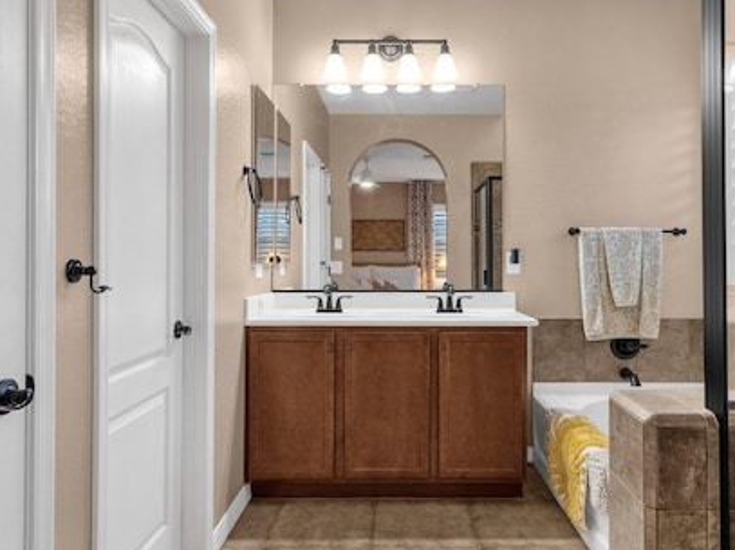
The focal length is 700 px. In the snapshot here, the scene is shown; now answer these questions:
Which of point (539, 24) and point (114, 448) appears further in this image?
point (539, 24)

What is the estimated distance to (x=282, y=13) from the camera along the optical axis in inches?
150

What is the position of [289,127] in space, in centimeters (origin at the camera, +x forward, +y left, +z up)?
(372, 41, 79)

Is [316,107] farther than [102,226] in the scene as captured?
Yes

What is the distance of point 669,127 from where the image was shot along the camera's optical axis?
3.73 m

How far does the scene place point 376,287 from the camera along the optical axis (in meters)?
3.80

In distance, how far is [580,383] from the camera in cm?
376

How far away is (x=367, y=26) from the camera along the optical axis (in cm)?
380

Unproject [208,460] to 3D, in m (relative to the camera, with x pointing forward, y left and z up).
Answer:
(2.57, 0.57, -0.67)

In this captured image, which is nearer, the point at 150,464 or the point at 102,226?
the point at 102,226

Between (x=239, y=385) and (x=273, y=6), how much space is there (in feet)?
6.84

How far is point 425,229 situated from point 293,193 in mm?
727

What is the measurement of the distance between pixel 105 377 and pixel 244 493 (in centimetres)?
161

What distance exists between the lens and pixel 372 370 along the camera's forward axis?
320cm

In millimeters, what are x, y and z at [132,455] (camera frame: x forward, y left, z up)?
(2114, 688, -530)

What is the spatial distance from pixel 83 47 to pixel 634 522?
167 cm

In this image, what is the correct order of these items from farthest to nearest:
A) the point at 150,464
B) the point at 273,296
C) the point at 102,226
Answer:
the point at 273,296 → the point at 150,464 → the point at 102,226

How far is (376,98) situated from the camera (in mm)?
3785

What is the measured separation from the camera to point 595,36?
373 cm

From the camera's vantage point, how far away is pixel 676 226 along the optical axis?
3753mm

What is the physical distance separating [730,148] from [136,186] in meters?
1.58

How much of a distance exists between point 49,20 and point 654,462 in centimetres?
158

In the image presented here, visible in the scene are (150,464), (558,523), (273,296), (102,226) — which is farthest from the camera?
(273,296)
